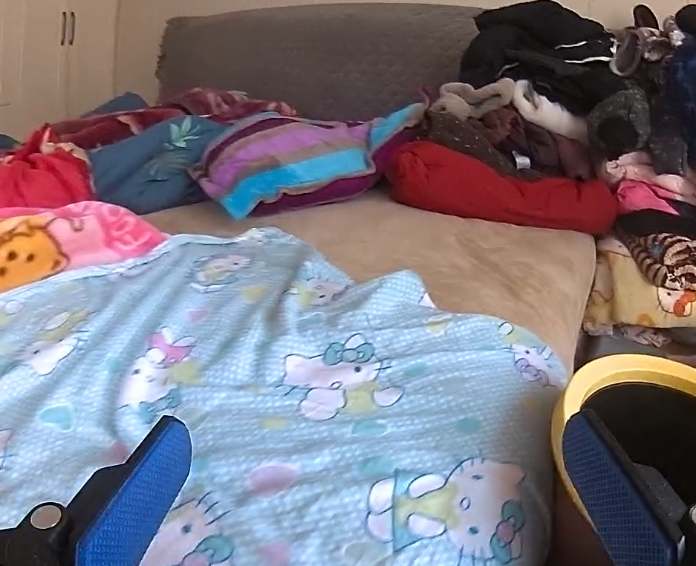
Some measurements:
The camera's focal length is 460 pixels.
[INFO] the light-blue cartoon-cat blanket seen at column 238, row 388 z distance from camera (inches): 15
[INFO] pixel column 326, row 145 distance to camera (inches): 37
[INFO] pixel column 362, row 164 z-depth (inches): 38
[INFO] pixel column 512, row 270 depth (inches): 26
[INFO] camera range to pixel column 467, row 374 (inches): 16
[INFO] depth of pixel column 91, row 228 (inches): 23
